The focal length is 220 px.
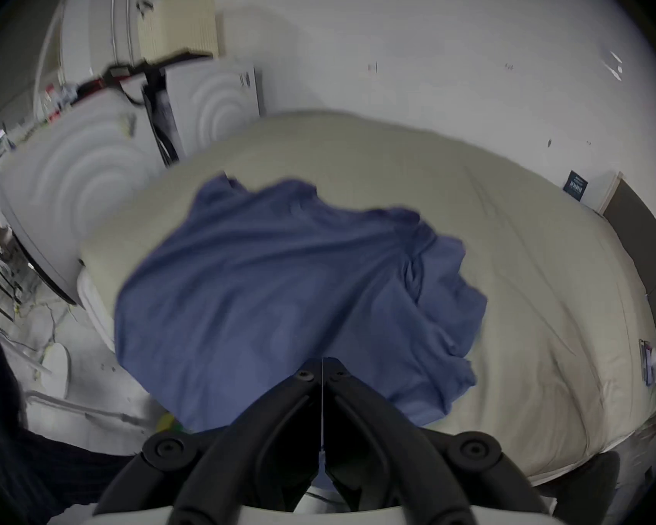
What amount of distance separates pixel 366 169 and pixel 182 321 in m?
0.438

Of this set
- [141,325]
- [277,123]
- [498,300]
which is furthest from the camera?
[277,123]

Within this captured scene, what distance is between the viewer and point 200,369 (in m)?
0.173

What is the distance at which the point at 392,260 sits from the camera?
0.871ft

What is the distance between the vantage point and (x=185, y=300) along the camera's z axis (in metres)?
0.221

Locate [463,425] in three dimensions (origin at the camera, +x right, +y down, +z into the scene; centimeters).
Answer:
(13.3, 15.7, 14.6)

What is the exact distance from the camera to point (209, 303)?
220mm

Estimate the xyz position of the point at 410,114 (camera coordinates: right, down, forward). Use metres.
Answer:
(0.406, -0.718, 0.858)

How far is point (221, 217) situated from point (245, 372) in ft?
0.774

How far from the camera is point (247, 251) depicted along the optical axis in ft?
0.895

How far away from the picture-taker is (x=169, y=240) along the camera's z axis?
0.925 feet

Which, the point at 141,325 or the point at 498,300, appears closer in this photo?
the point at 141,325

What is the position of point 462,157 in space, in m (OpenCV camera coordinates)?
(0.439, -0.341, 0.574)

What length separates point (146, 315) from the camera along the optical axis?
0.202 metres

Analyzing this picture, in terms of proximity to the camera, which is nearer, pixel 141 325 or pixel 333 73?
pixel 141 325

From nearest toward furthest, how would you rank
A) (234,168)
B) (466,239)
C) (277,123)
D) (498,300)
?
(498,300) → (466,239) → (234,168) → (277,123)

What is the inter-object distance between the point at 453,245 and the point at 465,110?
0.957 m

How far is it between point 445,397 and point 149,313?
1.107ft

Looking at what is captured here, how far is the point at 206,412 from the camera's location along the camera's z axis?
0.151m

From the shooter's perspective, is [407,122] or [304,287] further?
[407,122]

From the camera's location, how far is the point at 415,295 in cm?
23.4

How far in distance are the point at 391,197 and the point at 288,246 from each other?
21.7cm

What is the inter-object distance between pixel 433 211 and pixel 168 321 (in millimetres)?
432
